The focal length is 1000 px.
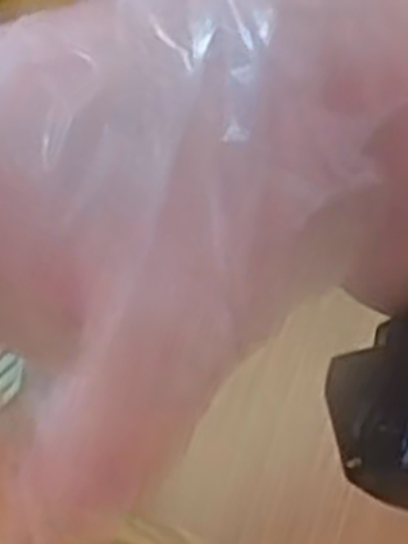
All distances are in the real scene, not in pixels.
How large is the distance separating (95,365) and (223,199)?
0.108 feet

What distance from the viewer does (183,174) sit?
155 mm

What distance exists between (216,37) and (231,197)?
0.026 metres

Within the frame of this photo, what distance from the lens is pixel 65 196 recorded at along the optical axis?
0.149 m

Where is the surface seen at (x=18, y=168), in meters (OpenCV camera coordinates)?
(-0.027, -0.015, 0.147)

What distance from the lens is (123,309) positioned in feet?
0.521

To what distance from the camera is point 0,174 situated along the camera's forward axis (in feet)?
0.483

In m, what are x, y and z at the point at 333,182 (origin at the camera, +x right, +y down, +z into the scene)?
(0.021, -0.015, 0.165)

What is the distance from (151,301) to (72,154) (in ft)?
0.087

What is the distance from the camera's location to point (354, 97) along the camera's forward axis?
167 millimetres

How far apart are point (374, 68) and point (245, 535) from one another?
21.3 centimetres

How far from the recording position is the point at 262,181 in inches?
6.26

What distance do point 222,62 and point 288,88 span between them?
0.012 m

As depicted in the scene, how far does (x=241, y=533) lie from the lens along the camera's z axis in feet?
1.135

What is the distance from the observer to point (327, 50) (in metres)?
0.164

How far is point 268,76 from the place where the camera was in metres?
0.160

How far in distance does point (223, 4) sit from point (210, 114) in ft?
0.066

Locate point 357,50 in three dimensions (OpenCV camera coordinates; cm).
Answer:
(2.6, -3.8, 16.8)
